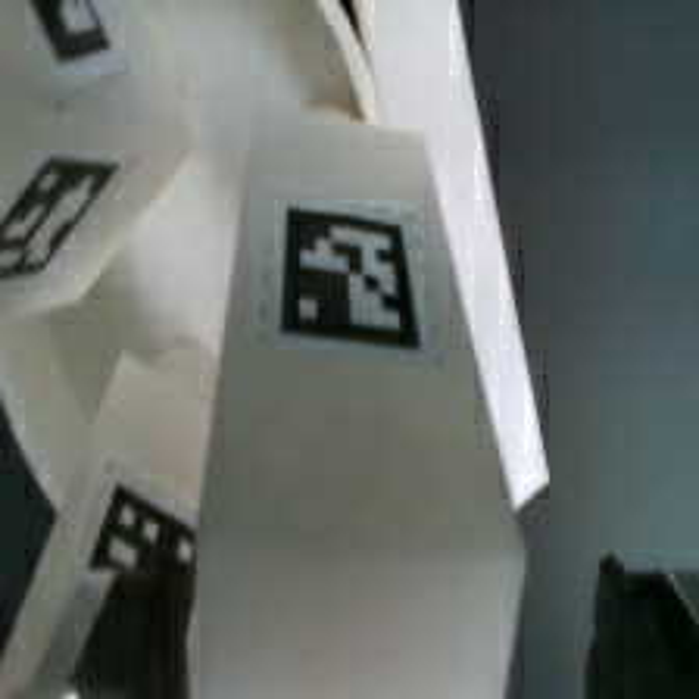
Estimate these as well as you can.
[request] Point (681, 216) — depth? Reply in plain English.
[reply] Relative to the camera, point (681, 216) sits at a depth of 15.9cm.
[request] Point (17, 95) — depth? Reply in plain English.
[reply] Relative to the camera, point (17, 95) sits at a depth of 6.0cm.
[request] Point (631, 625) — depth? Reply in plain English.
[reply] Relative to the camera, point (631, 625) sits at a depth of 7.4cm.
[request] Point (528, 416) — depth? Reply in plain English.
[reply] Relative to the camera, point (528, 416) sits at a depth of 13.6cm.
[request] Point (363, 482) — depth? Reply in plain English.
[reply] Relative to the camera, point (363, 482) sits at a depth of 5.8cm.
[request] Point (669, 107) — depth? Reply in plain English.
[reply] Relative to the camera, point (669, 107) sits at a depth of 15.1cm.
